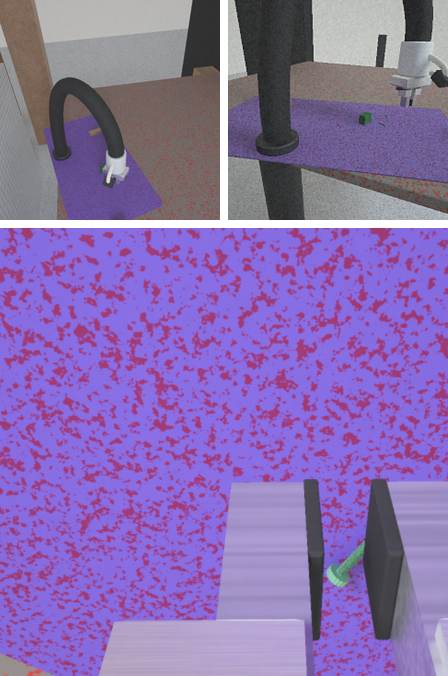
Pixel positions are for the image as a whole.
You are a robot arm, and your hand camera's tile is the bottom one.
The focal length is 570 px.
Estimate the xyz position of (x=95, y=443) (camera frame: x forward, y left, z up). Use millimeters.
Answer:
(153, 33, 2)

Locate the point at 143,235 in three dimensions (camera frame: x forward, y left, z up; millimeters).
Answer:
(124, 17, 46)

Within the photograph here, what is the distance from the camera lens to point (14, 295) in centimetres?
13.3

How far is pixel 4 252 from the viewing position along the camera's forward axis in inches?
5.04

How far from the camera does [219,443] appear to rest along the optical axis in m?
0.151

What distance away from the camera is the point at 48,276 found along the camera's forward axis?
13.0 cm

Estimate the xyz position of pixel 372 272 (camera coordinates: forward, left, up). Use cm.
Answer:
(12.5, -3.3, 4.0)

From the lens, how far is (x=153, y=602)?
0.184 m

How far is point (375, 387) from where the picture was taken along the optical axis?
5.49 inches

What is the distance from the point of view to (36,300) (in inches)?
5.25

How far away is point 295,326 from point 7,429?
7.8cm

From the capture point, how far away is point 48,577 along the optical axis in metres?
0.180

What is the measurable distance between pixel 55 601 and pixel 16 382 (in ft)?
0.250

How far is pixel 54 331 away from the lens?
137 millimetres
